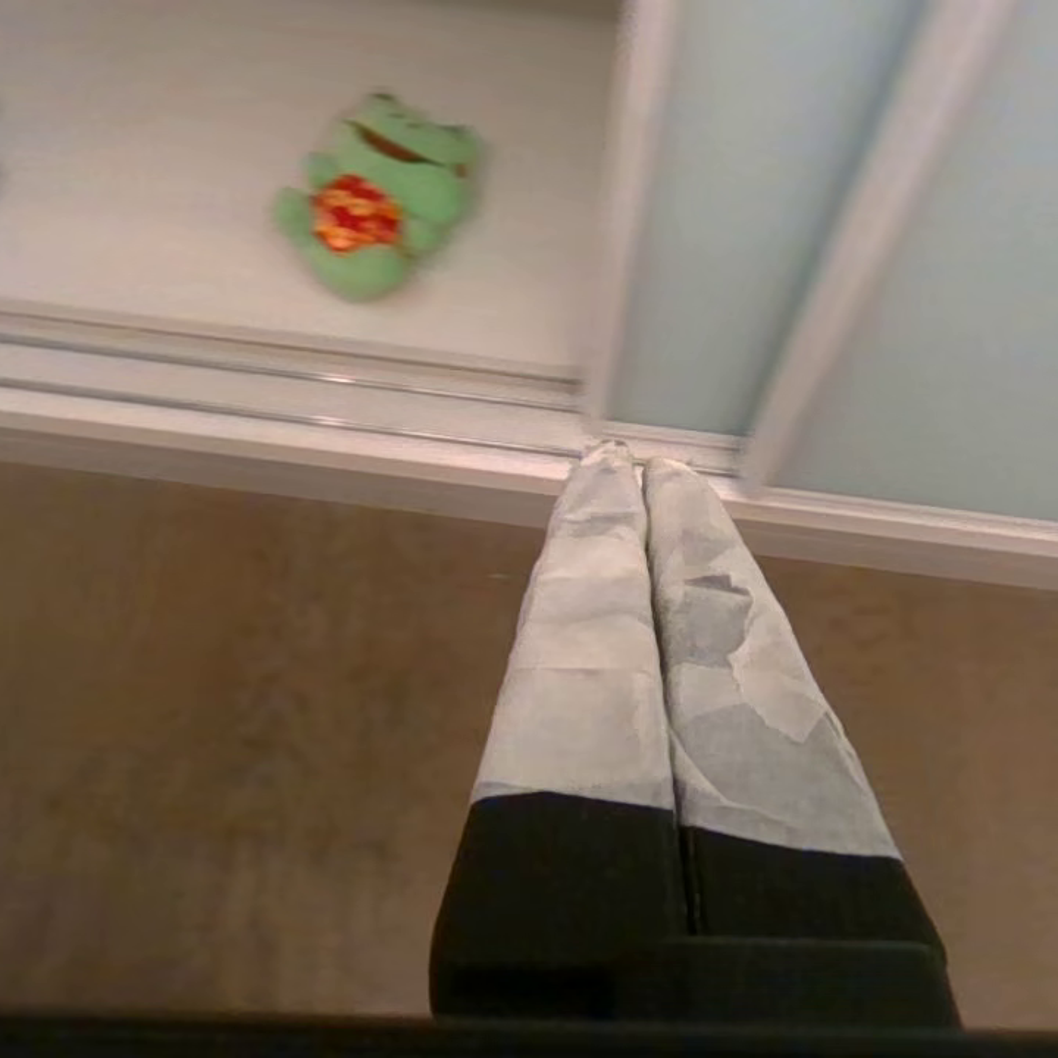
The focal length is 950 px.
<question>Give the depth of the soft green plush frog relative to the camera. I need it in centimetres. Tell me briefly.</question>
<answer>Around 76.1 cm.</answer>
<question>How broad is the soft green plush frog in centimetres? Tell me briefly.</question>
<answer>Best guess: 16.2 cm.</answer>
